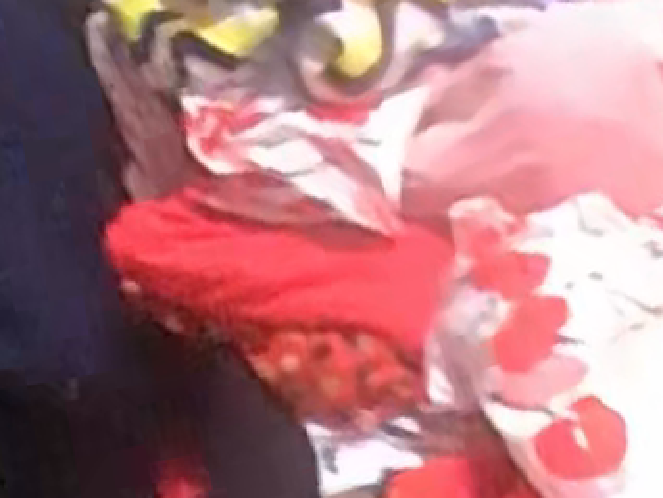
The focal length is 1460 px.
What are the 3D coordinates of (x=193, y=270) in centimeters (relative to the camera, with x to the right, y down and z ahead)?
(-6.4, 1.0, 68.1)

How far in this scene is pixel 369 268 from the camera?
685 millimetres

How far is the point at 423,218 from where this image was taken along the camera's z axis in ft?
2.29

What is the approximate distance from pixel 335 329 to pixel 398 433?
2.27 inches

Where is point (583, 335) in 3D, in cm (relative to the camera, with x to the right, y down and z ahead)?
(10.2, 3.6, 62.7)

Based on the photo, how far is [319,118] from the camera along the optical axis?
0.69m

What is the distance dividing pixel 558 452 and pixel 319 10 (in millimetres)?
226

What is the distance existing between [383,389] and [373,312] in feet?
0.12

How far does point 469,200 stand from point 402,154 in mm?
50

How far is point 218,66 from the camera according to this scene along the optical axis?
2.318 ft

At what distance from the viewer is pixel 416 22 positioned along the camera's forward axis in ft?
2.34

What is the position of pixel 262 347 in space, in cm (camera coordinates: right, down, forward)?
(-3.3, 4.6, 68.9)

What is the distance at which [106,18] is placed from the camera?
721mm

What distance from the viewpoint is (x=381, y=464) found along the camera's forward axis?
0.65 metres

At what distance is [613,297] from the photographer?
25.04 inches

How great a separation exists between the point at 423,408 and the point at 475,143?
0.12 meters

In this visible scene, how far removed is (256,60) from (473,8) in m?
0.11

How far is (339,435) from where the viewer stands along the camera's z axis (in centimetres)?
65.4
